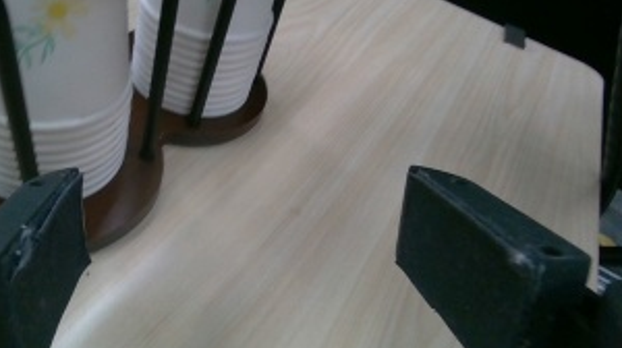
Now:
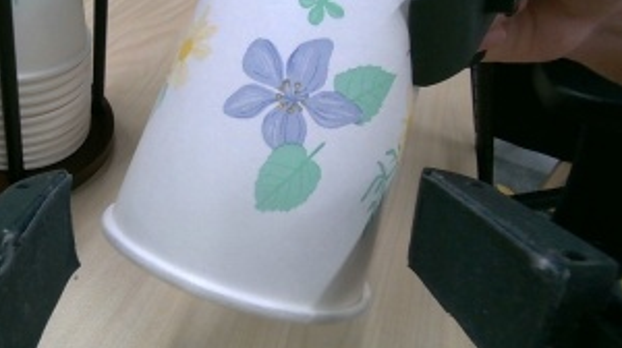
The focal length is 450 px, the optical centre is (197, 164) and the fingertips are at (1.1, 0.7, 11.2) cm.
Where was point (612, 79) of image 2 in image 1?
out of view
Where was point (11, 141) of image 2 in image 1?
[200, 91]
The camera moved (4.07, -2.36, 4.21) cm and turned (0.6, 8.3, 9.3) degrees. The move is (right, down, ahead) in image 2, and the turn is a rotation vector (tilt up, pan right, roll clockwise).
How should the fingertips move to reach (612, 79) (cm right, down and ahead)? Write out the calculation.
Match in image 1: out of view, so can't triangulate
Depth: about 21.7 cm
Right of the camera: about 20.2 cm
Down from the camera: about -4.1 cm
Offset = (right, down, depth) - fingertips = (20.2, -4.1, 21.7) - (1.1, 0.7, 11.2) = (19.1, -4.8, 10.5) cm
Would closing now pinch that exact spot? no
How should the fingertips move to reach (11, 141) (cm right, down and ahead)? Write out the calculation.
Match in image 1: (200, 91)
Lens distortion: small
Without the rotation = (200, 91) rotated by (-0.6, -8.3, -9.3) degrees = (123, 101)
Parallax in x = 123 - 11 = 112 px
Pixels from centre = 123 - 197 = -74 px
Depth = (focal length * move right - pixels from centre * move ahead) / parallax = (450 * 4.07 - (-74) * 4.21) / 112 = (1831.5 - (-311.54)) / 112 = 2143.04 / 112 = 19.1 cm
Right of the camera = (x - centre x) * depth / focal length = (11 - 197) * 19.1 / 450 = -7.9 cm
Down from the camera = (y - centre y) * depth / focal length = (141 - 164) * 19.1 / 450 = -1.0 cm
Offset = (right, down, depth) - fingertips = (-7.9, -1.0, 19.1) - (1.1, 0.7, 11.2) = (-9.0, -1.7, 7.9) cm
Would closing now pinch that exact spot? no
